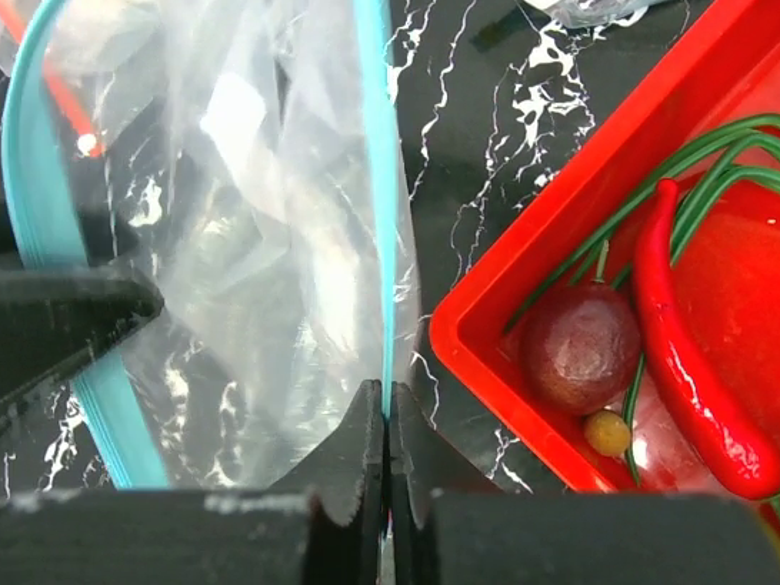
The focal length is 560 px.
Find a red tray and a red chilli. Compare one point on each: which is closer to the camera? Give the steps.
Red tray: at (760, 274), depth ≈ 28.9 cm
Red chilli: at (737, 451), depth ≈ 25.7 cm
Compare the depths: 25.7 < 28.9
Closer: red chilli
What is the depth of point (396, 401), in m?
0.124
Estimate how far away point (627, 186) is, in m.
0.290
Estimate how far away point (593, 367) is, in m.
0.256
